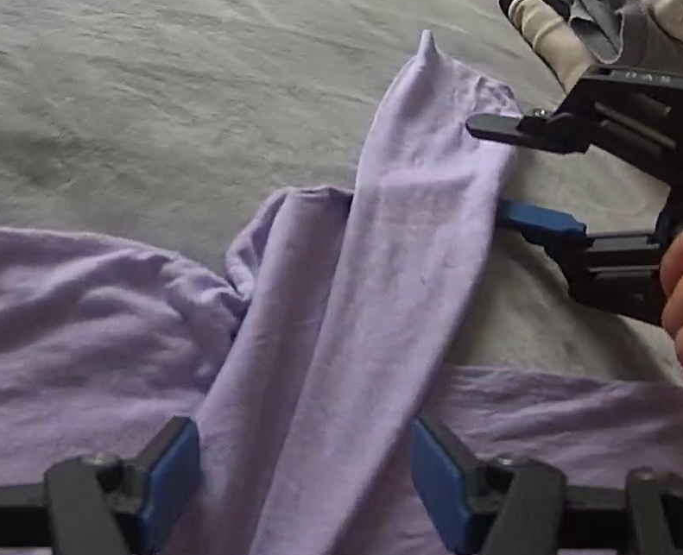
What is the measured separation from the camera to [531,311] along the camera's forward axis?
0.947 ft

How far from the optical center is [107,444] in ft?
0.534

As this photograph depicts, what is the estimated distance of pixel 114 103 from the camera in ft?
0.836

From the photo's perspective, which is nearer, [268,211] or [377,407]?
[377,407]

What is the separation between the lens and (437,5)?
501mm

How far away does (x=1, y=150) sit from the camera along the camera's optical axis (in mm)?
212

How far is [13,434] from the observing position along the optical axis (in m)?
0.151

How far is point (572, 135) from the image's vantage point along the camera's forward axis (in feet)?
0.823

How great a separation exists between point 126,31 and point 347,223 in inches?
6.11

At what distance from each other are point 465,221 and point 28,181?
185mm

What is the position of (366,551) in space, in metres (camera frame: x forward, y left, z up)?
(0.178, -0.008, -0.080)

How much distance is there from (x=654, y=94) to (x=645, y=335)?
15.2 cm

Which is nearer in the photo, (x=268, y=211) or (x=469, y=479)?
(x=469, y=479)

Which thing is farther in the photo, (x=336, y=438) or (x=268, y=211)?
(x=268, y=211)

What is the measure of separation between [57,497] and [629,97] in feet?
0.768

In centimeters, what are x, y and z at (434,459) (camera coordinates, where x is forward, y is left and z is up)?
(12.1, -1.8, -3.5)

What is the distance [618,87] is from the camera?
0.228 metres

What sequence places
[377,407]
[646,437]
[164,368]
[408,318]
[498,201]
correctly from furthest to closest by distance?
1. [498,201]
2. [646,437]
3. [408,318]
4. [377,407]
5. [164,368]

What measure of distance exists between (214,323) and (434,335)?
83 millimetres

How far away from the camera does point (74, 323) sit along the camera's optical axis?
0.181 m

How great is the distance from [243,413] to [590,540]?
0.113 meters

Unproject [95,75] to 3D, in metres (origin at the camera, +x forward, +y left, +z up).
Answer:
(0.262, 0.108, 0.090)

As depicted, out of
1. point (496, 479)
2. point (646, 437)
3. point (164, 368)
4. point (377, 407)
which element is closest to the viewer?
point (496, 479)
